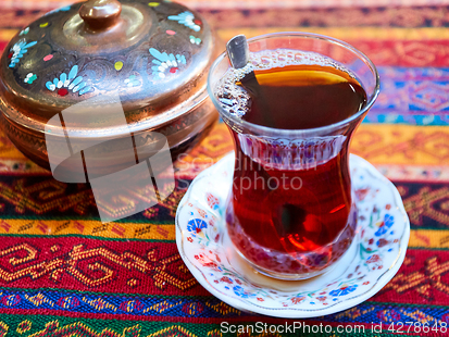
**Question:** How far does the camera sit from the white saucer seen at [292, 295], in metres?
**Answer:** 0.27 m

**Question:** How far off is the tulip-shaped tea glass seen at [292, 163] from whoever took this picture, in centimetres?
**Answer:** 25 cm

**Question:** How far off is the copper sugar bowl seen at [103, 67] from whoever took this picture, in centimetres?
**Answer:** 31 cm

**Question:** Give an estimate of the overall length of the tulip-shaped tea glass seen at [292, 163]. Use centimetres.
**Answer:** 10 cm

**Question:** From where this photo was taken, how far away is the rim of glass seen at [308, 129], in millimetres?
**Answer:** 234 mm

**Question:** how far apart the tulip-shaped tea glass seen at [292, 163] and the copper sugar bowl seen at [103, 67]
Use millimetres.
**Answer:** 106 mm

